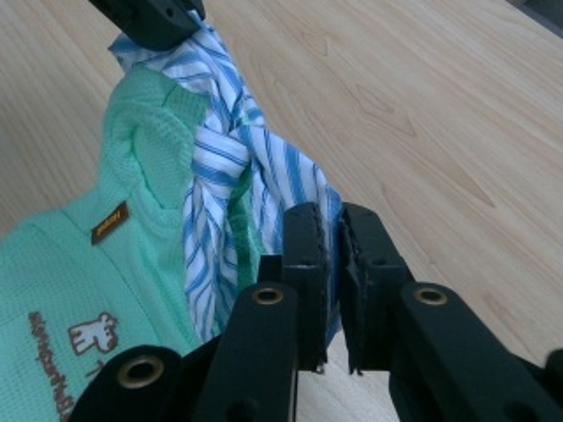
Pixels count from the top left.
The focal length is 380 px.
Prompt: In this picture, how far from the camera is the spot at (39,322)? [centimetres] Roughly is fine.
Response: approx. 21cm

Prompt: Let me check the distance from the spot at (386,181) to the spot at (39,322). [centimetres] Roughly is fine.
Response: approx. 22cm

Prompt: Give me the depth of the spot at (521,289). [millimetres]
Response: approx. 222mm

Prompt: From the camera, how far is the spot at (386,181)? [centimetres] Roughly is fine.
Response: approx. 25cm

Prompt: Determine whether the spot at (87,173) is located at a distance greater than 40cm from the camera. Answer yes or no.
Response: no

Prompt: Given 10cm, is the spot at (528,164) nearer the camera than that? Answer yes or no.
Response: no

